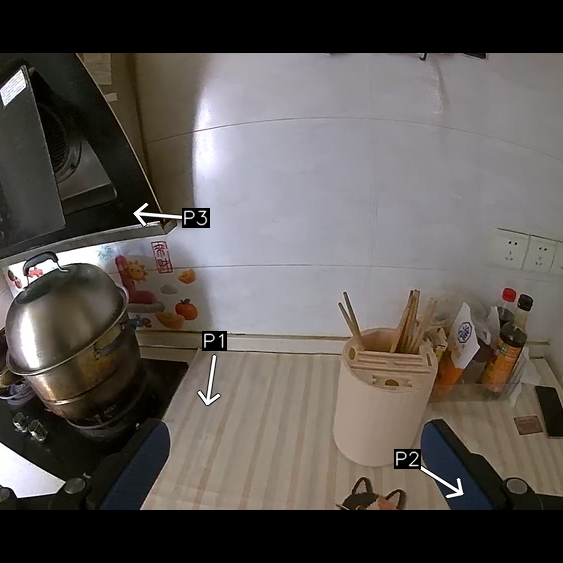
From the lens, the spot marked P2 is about 7 centimetres away.
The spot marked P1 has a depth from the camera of 58 centimetres.
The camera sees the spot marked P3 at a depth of 50 centimetres.
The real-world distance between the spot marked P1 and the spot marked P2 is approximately 59 centimetres.
